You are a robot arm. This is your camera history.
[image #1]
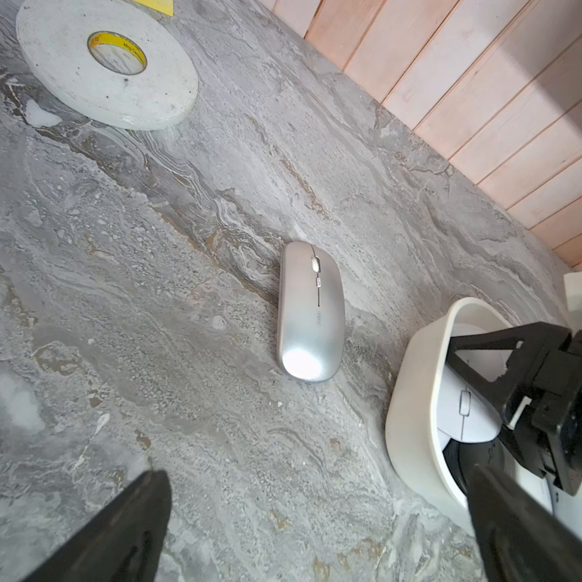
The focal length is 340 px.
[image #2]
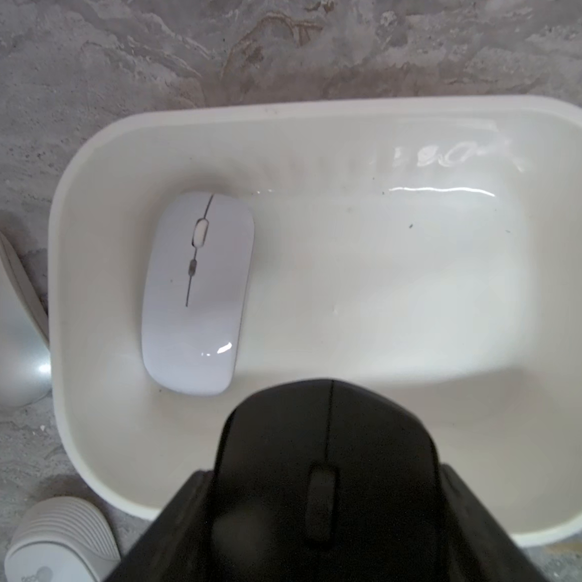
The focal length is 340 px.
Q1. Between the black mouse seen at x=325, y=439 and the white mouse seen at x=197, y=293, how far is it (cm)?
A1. 12.1 centimetres

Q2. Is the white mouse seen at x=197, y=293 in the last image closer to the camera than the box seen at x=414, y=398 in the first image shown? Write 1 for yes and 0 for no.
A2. 1

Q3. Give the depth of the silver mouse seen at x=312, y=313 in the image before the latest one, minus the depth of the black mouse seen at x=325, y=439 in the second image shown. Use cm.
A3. 17.4 centimetres

